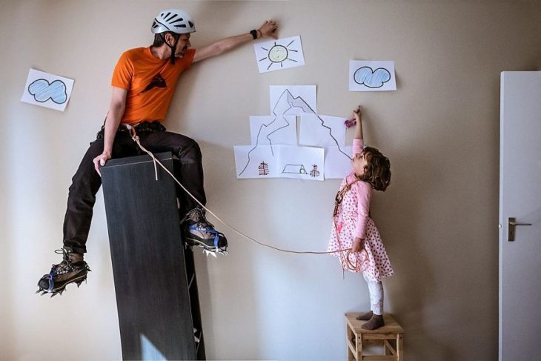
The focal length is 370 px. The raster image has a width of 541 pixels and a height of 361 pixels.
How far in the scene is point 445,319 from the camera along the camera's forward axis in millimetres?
2168

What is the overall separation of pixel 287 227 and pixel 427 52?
1.27 metres

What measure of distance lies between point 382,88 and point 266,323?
4.88ft

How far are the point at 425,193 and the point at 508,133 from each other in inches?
21.7

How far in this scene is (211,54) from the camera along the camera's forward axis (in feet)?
6.63

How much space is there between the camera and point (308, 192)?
2.10 metres

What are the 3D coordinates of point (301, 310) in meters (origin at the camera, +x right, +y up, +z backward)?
(0.18, -0.74, -2.13)

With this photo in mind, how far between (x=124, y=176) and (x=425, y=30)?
1800 mm

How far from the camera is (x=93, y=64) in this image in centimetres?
206

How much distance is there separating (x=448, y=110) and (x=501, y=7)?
2.16 ft

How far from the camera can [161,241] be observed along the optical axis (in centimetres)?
170

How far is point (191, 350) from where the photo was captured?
172 cm

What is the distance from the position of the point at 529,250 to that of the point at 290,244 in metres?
1.33

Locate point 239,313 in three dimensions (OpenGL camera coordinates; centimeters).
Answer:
(-18, -76, -213)

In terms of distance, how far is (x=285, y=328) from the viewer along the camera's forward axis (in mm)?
2139

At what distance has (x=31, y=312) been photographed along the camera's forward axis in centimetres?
211

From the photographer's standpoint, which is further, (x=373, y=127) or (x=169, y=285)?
(x=373, y=127)

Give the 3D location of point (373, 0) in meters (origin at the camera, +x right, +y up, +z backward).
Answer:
(0.58, 1.01, -2.10)

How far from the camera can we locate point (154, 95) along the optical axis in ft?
6.22

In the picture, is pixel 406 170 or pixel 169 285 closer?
pixel 169 285

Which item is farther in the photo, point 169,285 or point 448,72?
point 448,72
